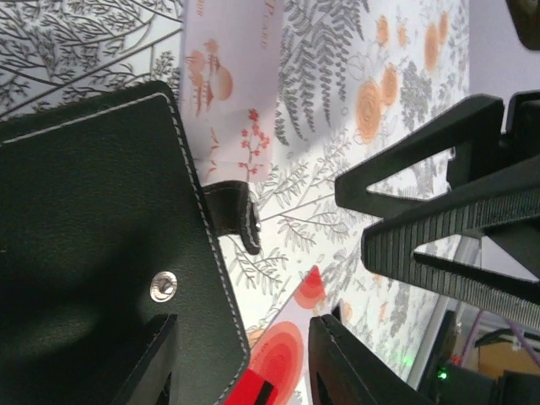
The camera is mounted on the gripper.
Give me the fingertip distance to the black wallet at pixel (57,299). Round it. I estimate 5 centimeters.
